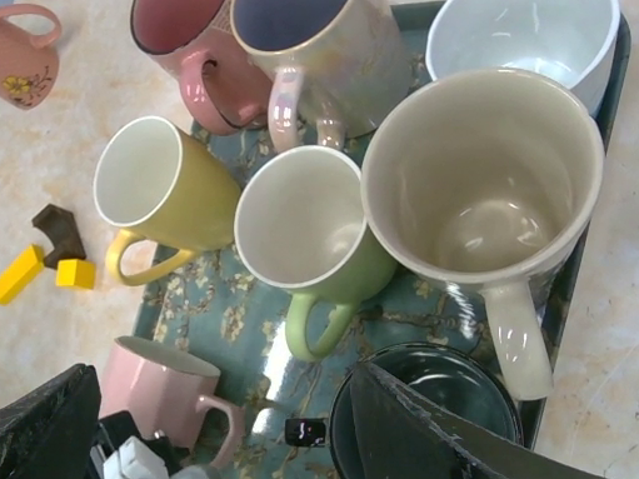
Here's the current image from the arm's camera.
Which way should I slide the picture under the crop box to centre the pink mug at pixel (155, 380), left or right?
right

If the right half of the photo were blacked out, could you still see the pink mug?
yes

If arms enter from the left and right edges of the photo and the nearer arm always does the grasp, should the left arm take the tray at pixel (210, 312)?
yes

